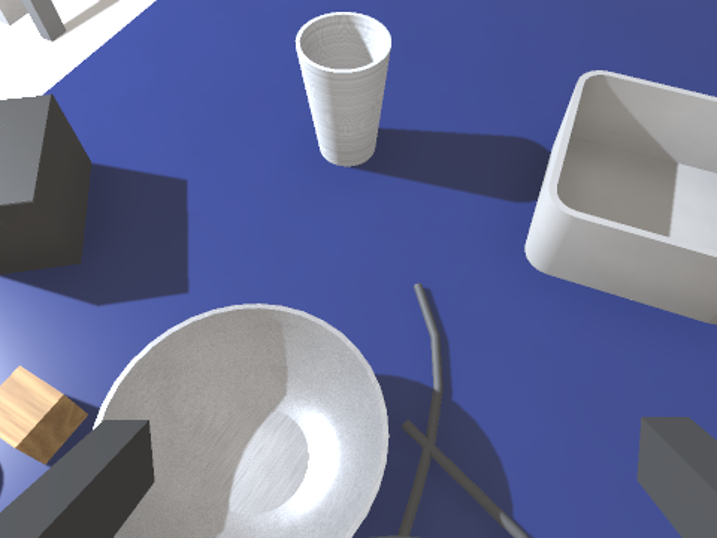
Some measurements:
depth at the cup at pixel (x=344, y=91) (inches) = 15.6
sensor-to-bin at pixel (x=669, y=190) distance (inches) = 17.7
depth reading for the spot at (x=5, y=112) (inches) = 15.9
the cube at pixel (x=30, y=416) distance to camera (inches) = 12.9
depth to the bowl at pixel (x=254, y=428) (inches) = 13.8
